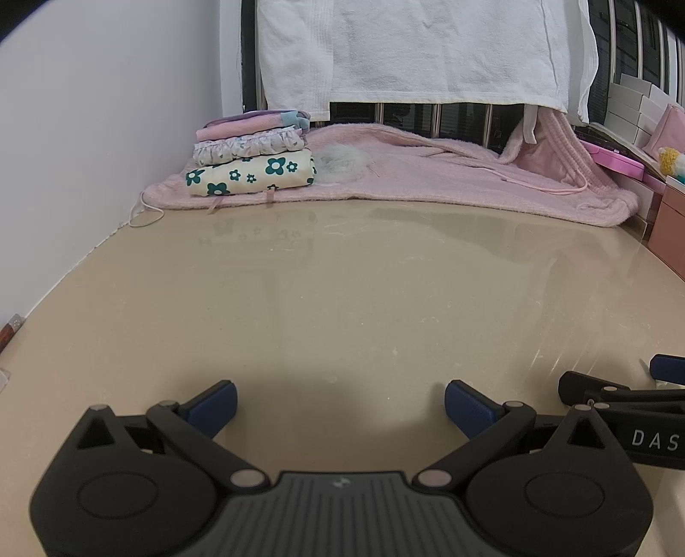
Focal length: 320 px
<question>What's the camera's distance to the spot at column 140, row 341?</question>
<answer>0.185 metres</answer>
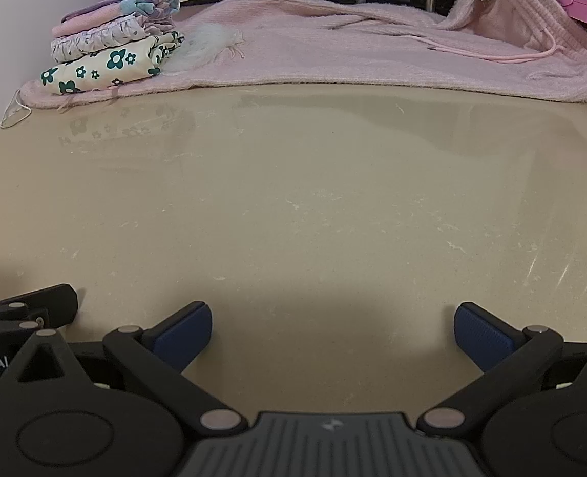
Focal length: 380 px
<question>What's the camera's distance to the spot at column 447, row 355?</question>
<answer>0.140 metres</answer>
